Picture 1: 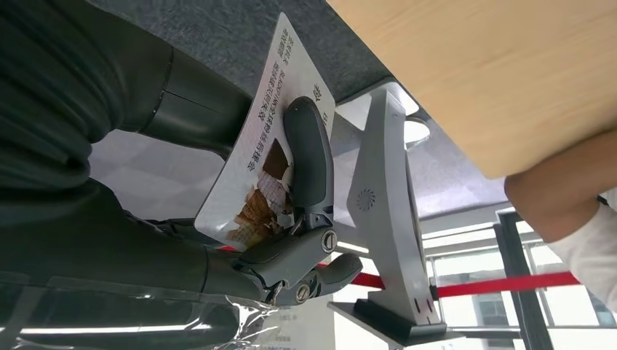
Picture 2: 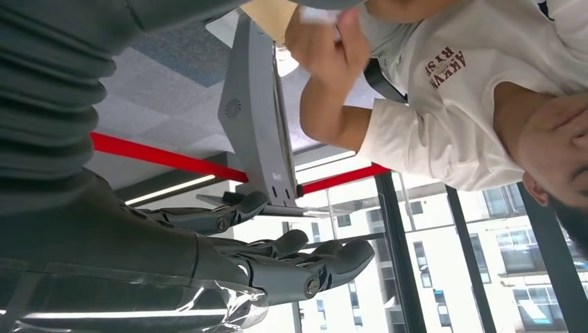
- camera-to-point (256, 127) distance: 1.204 metres
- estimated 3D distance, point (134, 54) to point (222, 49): 0.453 metres
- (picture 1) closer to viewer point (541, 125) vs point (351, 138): point (541, 125)
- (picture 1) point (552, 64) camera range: 0.285 metres
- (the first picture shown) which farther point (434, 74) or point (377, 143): point (377, 143)
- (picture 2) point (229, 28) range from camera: 1.438 metres
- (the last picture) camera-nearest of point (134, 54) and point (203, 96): point (134, 54)
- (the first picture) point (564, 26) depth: 0.249 metres
